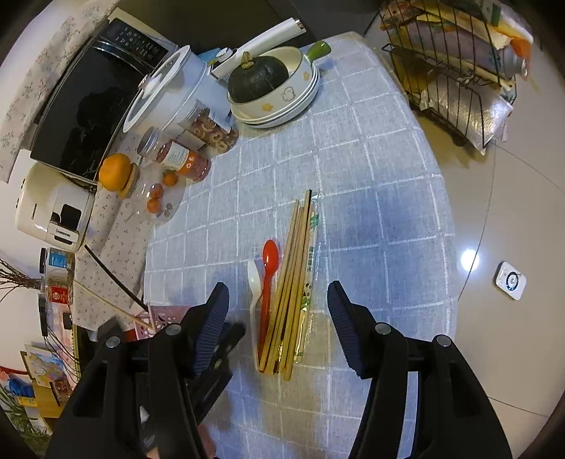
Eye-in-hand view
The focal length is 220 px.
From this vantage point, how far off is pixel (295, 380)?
0.238 meters
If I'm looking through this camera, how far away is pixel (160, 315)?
0.275 meters
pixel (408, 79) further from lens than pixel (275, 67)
yes
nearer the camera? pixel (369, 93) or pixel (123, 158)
pixel (369, 93)
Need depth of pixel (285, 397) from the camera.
0.237 meters
